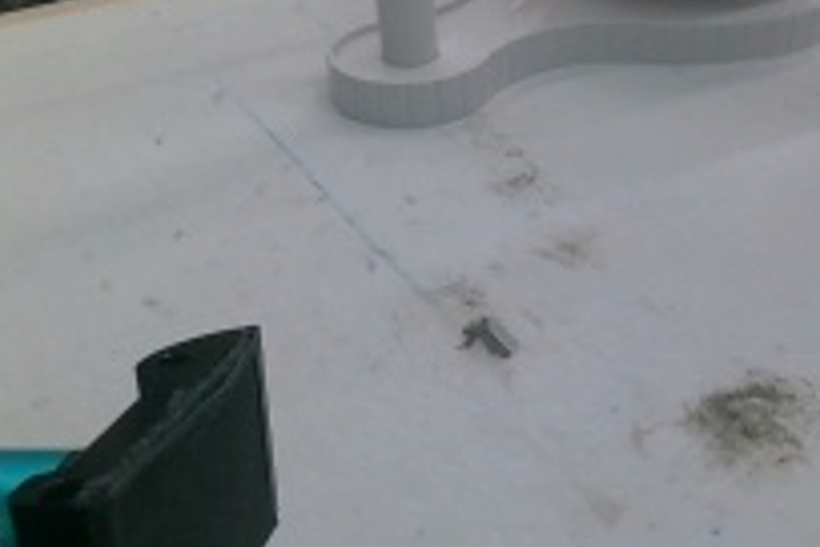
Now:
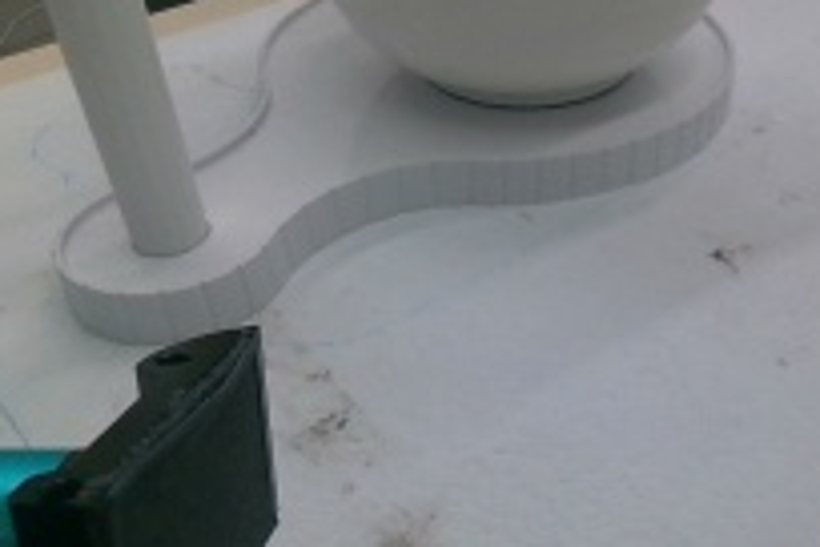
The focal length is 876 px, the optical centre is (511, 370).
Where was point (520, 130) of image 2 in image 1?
[680, 8]
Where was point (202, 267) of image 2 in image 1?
[435, 72]
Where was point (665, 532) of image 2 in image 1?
[762, 258]
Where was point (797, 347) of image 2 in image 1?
out of view
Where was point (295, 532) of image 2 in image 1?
[495, 234]
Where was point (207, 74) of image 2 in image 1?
out of view
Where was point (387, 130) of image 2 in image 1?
[574, 2]
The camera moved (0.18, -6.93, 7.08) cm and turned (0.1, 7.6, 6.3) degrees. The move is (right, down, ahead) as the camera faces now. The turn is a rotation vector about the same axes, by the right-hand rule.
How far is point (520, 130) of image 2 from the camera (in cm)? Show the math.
Same point in image 1: (680, 8)
Lens distortion: small
Corrected for the turn = (680, 8) rotated by (-0.1, -7.6, -6.3) degrees = (522, 5)
Disparity in y = 5 - 130 = -125 px
Pixels from centre = 5 - 370 = -365 px
Depth = (focal length * move down - pixels from centre * move ahead) / disparity = (876 * (-6.93) - (-365) * 7.08) / (-125) = (-6070.68 - (-2584.2)) / (-125) = -3486.48 / (-125) = 27.9 cm
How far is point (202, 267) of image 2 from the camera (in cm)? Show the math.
Same point in image 1: (435, 72)
Lens distortion: small
Corrected for the turn = (435, 72) rotated by (-0.1, -7.6, -6.3) degrees = (283, 84)
Disparity in y = 84 - 267 = -183 px
Pixels from centre = 84 - 370 = -286 px
Depth = (focal length * move down - pixels from centre * move ahead) / disparity = (876 * (-6.93) - (-286) * 7.08) / (-183) = (-6070.68 - (-2024.88)) / (-183) = -4045.8 / (-183) = 22.1 cm
